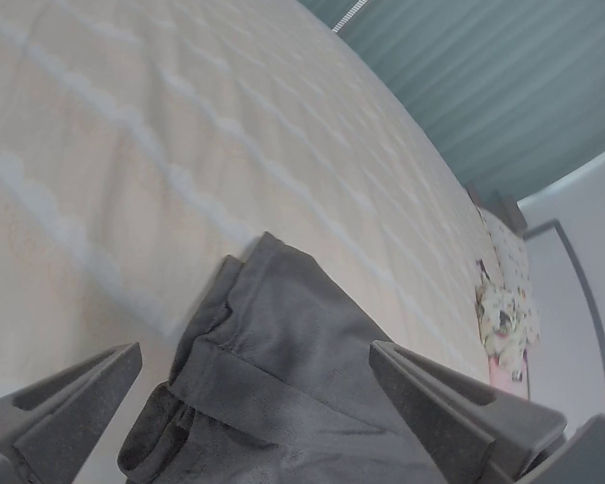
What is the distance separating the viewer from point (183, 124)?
0.164 m

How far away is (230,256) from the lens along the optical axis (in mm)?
155

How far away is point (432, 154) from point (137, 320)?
43.62 inches

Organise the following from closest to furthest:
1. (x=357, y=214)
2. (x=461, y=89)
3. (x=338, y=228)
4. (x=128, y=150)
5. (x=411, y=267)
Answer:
(x=128, y=150) → (x=338, y=228) → (x=357, y=214) → (x=411, y=267) → (x=461, y=89)

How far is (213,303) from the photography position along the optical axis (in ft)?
0.442

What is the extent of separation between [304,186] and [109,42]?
0.231m

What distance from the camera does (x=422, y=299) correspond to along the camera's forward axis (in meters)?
0.339

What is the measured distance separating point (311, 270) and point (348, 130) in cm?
29.4

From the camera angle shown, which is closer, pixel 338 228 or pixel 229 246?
pixel 229 246

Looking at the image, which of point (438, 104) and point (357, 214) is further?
point (438, 104)

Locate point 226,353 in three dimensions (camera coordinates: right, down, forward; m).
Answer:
(-0.038, 0.060, 0.122)

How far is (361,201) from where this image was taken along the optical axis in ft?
1.030

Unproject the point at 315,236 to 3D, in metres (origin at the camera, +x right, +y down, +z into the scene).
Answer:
(0.012, -0.005, 0.227)

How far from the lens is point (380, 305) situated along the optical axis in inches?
10.21

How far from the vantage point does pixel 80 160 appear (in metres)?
0.102

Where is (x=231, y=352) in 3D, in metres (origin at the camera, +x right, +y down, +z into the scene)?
(-0.036, 0.060, 0.124)

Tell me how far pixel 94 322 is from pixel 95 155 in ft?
0.313

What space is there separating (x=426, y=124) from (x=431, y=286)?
4.652 feet

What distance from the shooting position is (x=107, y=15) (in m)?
0.145

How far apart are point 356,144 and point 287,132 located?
6.49 inches

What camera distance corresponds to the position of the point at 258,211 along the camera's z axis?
7.45 inches

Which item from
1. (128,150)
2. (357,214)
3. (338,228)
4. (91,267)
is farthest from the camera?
(357,214)
